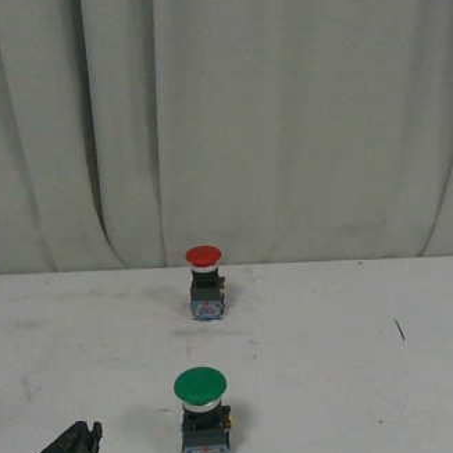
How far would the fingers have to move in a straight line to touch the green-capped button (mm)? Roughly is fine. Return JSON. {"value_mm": 307}
